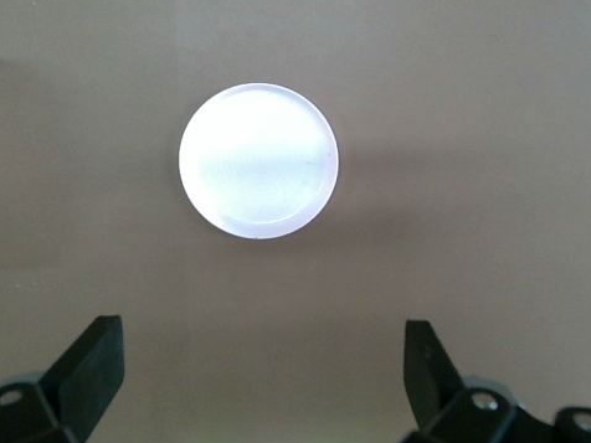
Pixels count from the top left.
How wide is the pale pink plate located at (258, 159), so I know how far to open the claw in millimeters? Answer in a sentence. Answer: The span of the pale pink plate located at (258, 159) from edge to edge is 187 mm.
